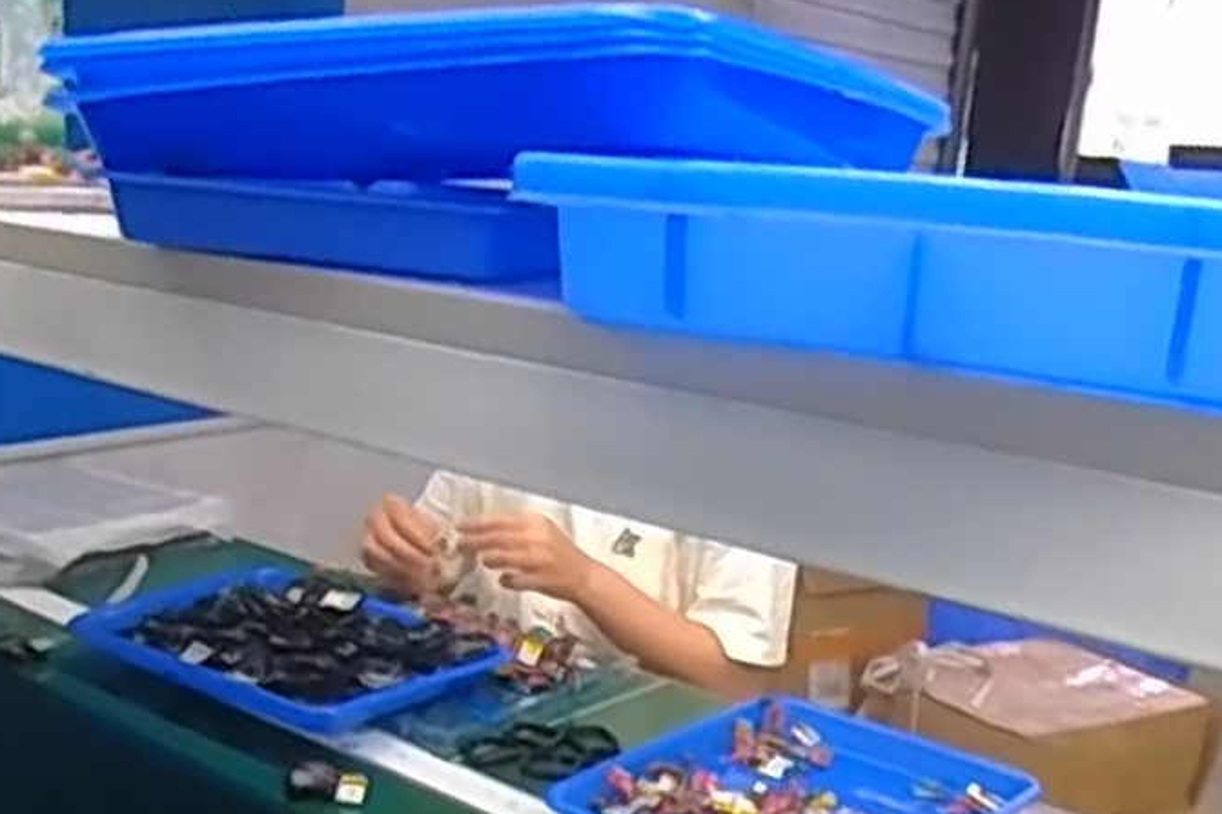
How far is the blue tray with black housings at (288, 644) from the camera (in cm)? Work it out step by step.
Opposite edges: (73, 625), (503, 655)
Physical size ≈ 38.7 cm
Size in pixels = √((503 − 73)² + (655 − 625)²) = 431 px
Focal length ≈ 1440 px
Distance from the camera = focal length × physical size / size in pixels = 1440 × 38.7 / 431 = 129.3 cm
